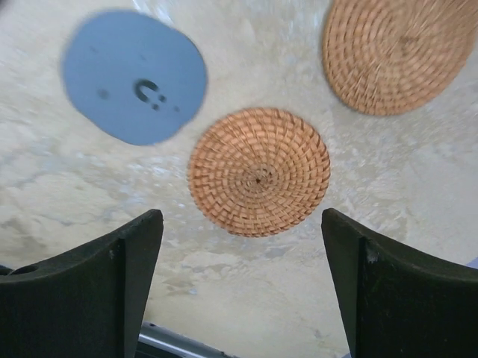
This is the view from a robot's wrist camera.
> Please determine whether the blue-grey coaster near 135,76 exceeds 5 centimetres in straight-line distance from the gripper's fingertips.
Yes
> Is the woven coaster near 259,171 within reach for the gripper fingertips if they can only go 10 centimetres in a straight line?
Yes
